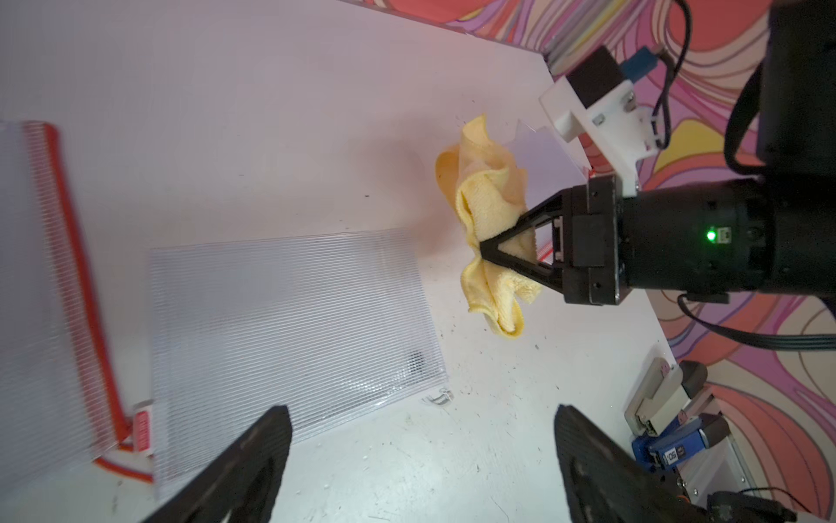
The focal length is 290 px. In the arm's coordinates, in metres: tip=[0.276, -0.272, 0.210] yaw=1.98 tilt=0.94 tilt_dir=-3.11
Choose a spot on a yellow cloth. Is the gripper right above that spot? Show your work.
Yellow cloth: at (488, 199)
Going straight down, the gripper lands at: (318, 399)
Offset right in the picture ≈ 0.079 m
Offset up in the picture ≈ 0.126 m
Picture right, in the arm's axes = (cos(yaw), sin(yaw)) = (cos(1.98), sin(1.98)) = (-0.398, 0.917)
Picture up, in the arm's axes = (-sin(yaw), cos(yaw)) = (-0.917, -0.398)
Move = offset right × picture right + offset up × picture up = 0.079 × (-0.398, 0.917) + 0.126 × (-0.917, -0.398) = (-0.147, 0.022) m
Goal = tip + move = (0.276, -0.272) + (-0.147, 0.022) = (0.129, -0.250) m
Distance to move = √((-0.147)² + 0.022²) = 0.149 m
Lined up (within 0.02 m)? 0.149 ≥ 0.02, so no
